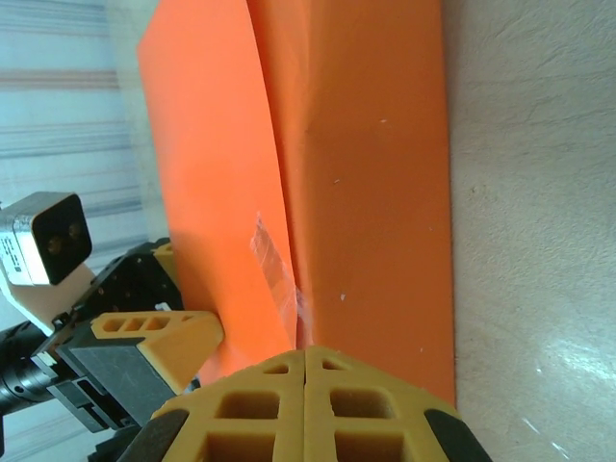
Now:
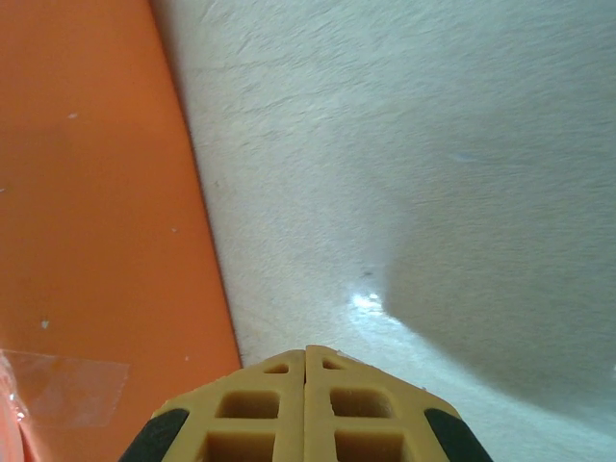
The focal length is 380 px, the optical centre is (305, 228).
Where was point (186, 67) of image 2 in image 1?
[461, 80]
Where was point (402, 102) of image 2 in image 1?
out of view
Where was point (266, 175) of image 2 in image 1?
[545, 185]
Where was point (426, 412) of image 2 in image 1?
on the gripper
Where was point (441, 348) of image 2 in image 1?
out of view
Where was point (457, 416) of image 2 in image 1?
on the gripper
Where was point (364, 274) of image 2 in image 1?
out of view
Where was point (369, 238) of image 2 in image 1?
out of view
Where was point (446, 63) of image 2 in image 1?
out of view
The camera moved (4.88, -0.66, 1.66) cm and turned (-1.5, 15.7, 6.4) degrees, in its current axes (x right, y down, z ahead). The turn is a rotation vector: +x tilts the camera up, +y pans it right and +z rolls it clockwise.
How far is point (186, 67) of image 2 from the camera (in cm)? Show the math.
In image 1: (461, 80)
Lens distortion: small
With the camera's turn undone = (461, 80) rotated by (1.5, -15.7, -6.4) degrees = (334, 68)
Parallax in x = 334 - 186 = 148 px
Pixels from centre = 334 - 305 = 29 px
Depth = (focal length · move right - pixels from centre · move ahead) / parallax = (380 · 4.88 - 29 · 1.66) / 148 = (1854.4 - 48.14) / 148 = 1806.26 / 148 = 12.2 cm
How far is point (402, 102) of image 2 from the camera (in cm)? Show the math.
In image 1: out of view, so can't triangulate
Depth by eye ≈ 8.0 cm
